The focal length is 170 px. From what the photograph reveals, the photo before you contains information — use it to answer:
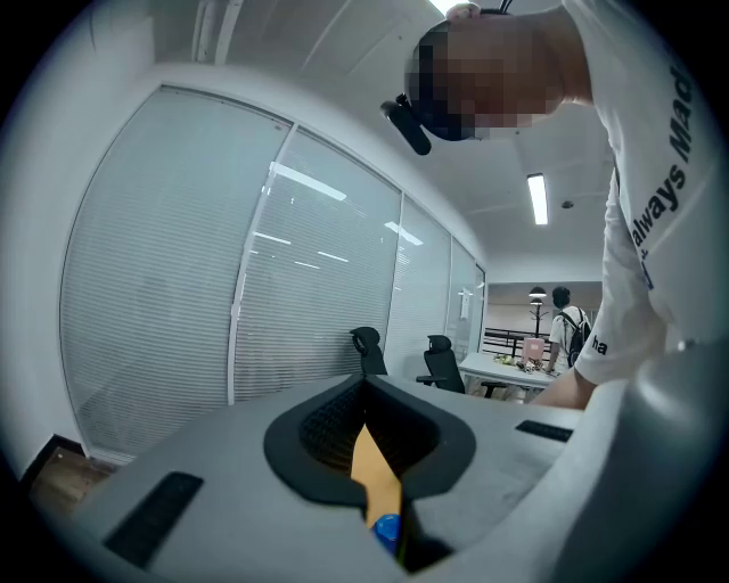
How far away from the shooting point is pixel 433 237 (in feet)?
6.14

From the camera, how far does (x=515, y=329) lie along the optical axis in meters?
4.41

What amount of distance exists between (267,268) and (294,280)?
167 mm

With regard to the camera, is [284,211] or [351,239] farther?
[351,239]

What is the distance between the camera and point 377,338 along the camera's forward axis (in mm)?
1213

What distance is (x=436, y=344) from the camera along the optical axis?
60.34 inches

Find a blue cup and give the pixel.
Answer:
[387,532]

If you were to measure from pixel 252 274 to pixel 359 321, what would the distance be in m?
0.76

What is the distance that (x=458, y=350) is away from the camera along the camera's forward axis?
7.968 feet

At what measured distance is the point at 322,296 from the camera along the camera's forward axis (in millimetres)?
1056

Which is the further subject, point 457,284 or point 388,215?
point 457,284

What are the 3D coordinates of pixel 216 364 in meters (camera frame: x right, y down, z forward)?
(-0.752, 0.369, 0.682)

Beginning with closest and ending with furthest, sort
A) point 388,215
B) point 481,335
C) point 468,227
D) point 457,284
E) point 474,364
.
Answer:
point 388,215 → point 474,364 → point 457,284 → point 468,227 → point 481,335

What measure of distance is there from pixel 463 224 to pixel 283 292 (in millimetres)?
2861

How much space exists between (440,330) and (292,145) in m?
2.31

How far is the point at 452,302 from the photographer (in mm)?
2206

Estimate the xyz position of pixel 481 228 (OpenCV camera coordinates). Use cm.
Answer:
(252.3, -139.6, 316.2)

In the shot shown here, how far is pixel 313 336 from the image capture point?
3.352 ft
